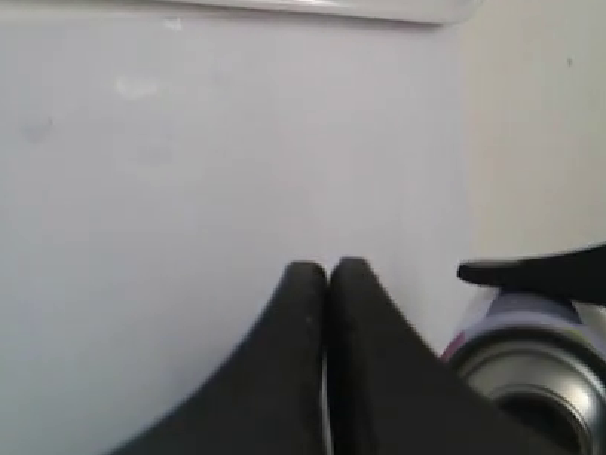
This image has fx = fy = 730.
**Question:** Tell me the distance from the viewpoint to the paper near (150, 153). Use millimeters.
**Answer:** Roughly 280 millimeters.

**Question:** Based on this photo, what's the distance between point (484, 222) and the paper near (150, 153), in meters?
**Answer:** approx 0.213 meters

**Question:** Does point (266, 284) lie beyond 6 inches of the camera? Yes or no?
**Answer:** Yes.

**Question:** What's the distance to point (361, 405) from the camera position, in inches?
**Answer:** The camera is 3.1 inches from point (361, 405).

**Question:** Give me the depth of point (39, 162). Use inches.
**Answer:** Point (39, 162) sits about 10.0 inches away.

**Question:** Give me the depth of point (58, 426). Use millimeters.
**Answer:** It's roughly 270 millimeters from the lens.

